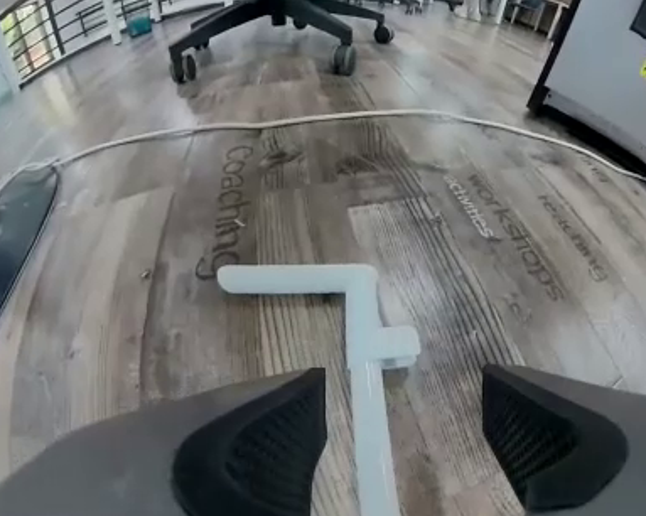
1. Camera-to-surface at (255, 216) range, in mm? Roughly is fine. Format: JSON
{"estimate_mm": 264}
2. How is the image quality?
Bright daylight, slightly soft, wide-angle distortion
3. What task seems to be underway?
Gripping a white handle-like bar
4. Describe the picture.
A gripper with two black-tipped fingers is positioned around a pale, angled bar above a wood-look floor, with a cable and the wheeled base of a black chair beyond it.
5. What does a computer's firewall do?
Filters network traffic
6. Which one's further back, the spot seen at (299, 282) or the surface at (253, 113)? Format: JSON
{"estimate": "surface at (253, 113)"}
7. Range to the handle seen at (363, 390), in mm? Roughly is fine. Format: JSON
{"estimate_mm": 137}
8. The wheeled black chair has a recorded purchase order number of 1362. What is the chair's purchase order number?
The chair's purchase order number is 1362.
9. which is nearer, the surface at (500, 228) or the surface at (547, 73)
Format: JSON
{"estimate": "surface at (500, 228)"}
